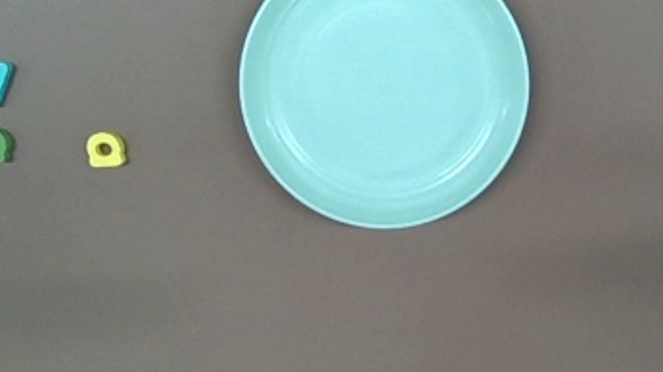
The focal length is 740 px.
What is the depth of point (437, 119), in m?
0.534
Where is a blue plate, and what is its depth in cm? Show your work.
Location: (386, 64)
Edge pixels: (240, 83), (527, 83)
Apparent span = 527 − 240 = 287 px
Physical span ≈ 19.7 cm
Distance = focal length × physical span / apparent span = 740 × 19.7 / 287 = 50.8 cm
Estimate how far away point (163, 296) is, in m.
0.569
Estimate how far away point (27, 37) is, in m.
0.522
